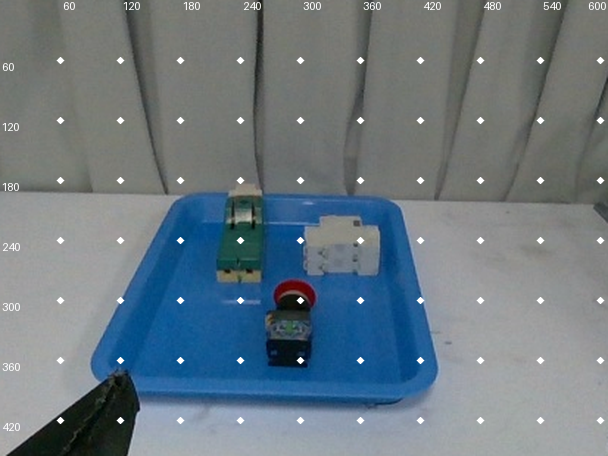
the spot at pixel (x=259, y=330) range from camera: 20.6 inches
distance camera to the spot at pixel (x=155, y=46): 25.7 inches
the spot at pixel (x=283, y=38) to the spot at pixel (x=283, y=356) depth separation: 6.5 inches
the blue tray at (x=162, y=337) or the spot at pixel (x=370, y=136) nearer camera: the blue tray at (x=162, y=337)
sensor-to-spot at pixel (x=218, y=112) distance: 27.1 inches
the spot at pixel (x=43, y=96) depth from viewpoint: 27.2 inches
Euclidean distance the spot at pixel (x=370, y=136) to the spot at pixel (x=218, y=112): 7.0 inches
